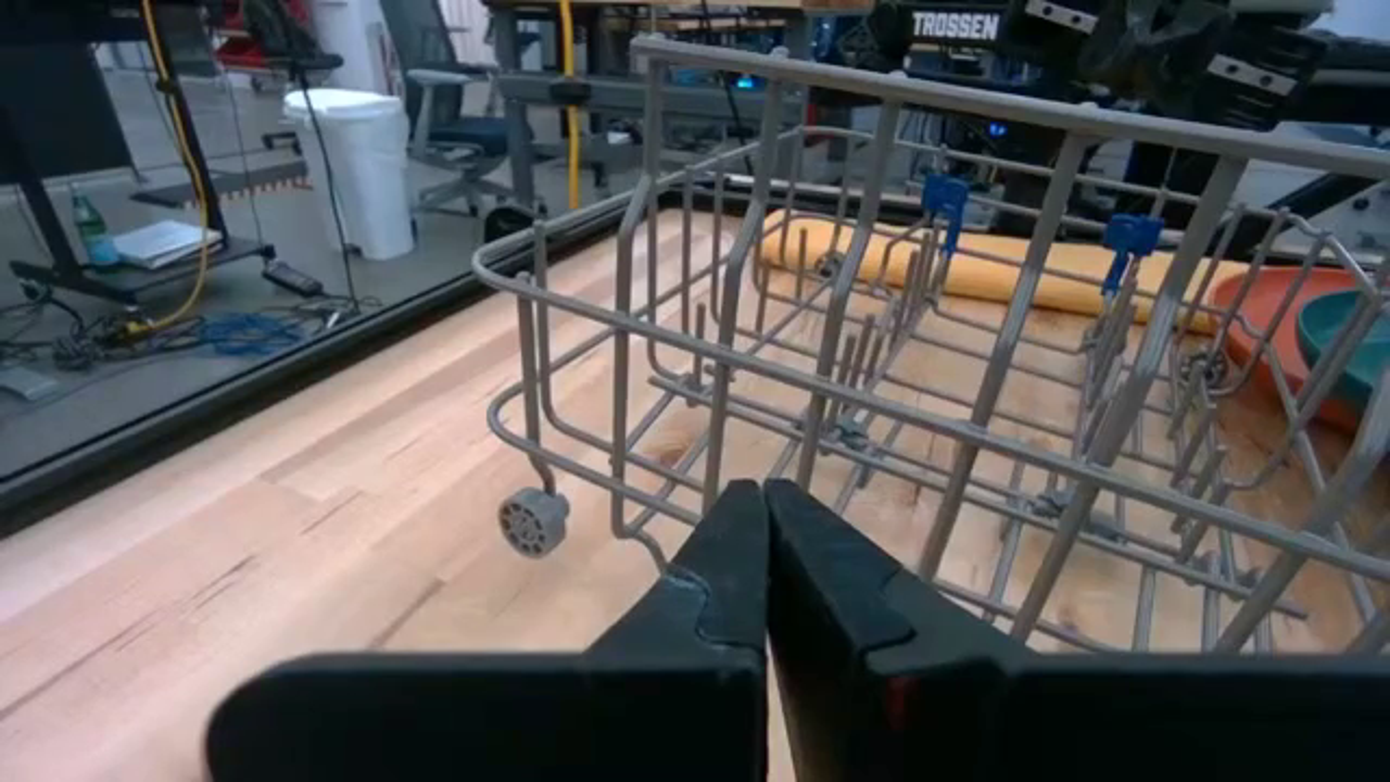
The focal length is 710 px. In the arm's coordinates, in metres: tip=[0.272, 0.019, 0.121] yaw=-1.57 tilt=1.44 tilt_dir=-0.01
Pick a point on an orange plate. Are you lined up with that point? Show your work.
Orange plate: pixel (1338, 415)
Where the gripper would land if lowered straight down: below the image
Error right in the image ≈ 0.318 m
Error up in the image ≈ 0.224 m
Image right, in the arm's axes = (cos(yaw), sin(yaw)) = (cos(-1.57), sin(-1.57)) = (0.001, -1.000)
Image up, in the arm's axes = (-sin(yaw), cos(yaw)) = (1.000, 0.001)
Move = error right * image right + error up * image up = 0.318 * (0.001, -1.000) + 0.224 * (1.000, 0.001) = (0.224, -0.318) m
Target = tip + move = (0.272, 0.019) + (0.224, -0.318) = (0.496, -0.299) m
Distance to move = sqrt(0.224^2 + (-0.318)^2) = 0.389 m
Lined up (within 0.02 m)? 0.389 >= 0.02, so no
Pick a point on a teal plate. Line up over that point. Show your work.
Teal plate: pixel (1315, 329)
Where the gripper would land if lowered straight down: below the image
Error right in the image ≈ 0.335 m
Error up in the image ≈ 0.276 m
Image right, in the arm's axes = (cos(yaw), sin(yaw)) = (cos(-1.57), sin(-1.57)) = (0.001, -1.000)
Image up, in the arm's axes = (-sin(yaw), cos(yaw)) = (1.000, 0.001)
Move = error right * image right + error up * image up = 0.335 * (0.001, -1.000) + 0.276 * (1.000, 0.001) = (0.276, -0.335) m
Target = tip + move = (0.272, 0.019) + (0.276, -0.335) = (0.548, -0.316) m
Distance to move = sqrt(0.276^2 + (-0.335)^2) = 0.434 m
Already lined up (within 0.02 m)? 0.434 >= 0.02, so no
